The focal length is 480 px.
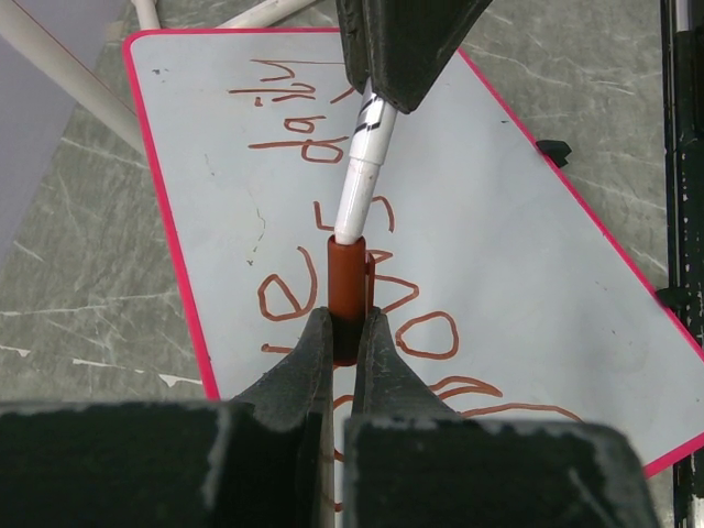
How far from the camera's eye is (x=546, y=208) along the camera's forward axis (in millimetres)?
348

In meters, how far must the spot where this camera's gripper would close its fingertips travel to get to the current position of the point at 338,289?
0.018

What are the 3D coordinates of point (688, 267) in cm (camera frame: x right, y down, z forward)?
(25.7, 0.3, 34.7)

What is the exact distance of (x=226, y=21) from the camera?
0.635 metres

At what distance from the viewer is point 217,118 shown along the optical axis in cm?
33.6

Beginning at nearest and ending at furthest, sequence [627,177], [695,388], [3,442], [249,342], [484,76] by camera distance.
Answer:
[3,442]
[249,342]
[695,388]
[627,177]
[484,76]

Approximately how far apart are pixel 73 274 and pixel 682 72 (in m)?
0.648

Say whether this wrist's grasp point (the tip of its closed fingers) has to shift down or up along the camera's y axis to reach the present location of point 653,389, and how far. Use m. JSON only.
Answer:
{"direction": "down", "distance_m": 0.057}

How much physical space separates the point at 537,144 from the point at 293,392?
36.5 centimetres

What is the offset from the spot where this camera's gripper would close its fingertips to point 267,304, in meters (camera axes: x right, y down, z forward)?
(-0.047, 0.003, 0.110)

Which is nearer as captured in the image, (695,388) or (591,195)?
(695,388)

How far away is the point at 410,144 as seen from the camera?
0.360 m

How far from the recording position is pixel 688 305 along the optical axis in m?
0.339

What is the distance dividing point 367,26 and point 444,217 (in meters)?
0.218

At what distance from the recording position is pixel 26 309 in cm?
54.7

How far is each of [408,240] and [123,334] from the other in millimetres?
339

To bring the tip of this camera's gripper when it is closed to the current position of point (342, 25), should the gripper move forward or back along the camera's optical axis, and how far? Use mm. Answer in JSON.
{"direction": "back", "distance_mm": 25}

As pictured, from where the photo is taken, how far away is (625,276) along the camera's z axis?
1.062 ft

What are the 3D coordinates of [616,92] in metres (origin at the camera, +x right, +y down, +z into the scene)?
(0.242, -0.157, 0.420)

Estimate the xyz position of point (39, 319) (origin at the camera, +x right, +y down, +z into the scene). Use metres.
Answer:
(-0.344, 0.061, 0.536)

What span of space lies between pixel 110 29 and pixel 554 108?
0.631m

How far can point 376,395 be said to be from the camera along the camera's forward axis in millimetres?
82

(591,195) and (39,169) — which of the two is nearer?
(591,195)

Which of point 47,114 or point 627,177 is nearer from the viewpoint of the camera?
point 627,177

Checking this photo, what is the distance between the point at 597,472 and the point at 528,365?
25.2 centimetres

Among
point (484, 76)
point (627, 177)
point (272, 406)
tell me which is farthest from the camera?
point (484, 76)

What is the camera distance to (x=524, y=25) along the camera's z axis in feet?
1.577
